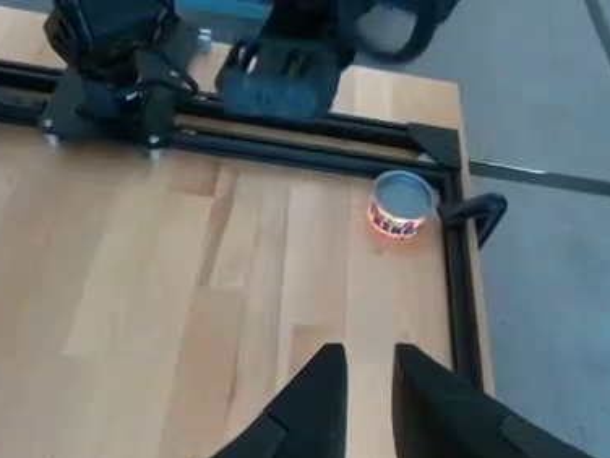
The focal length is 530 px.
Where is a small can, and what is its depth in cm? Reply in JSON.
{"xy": [403, 194], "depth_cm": 53.9}
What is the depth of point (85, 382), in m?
0.42
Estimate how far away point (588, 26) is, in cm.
255.7
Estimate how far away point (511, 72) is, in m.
2.25
